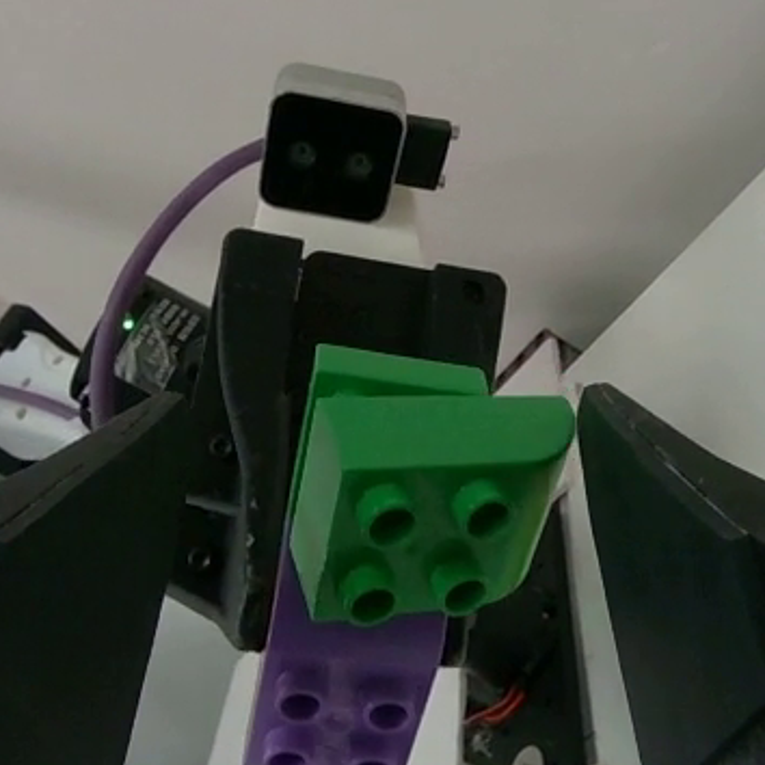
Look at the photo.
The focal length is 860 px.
Straight-line distance, gripper fingertips to the green brick at (426, 491)? Reply in plain English. 3.0 cm in a straight line.
What's the lateral misalignment of the purple lego relative to the jaws? Reply in plain English. Should be 0.8 cm to the left.
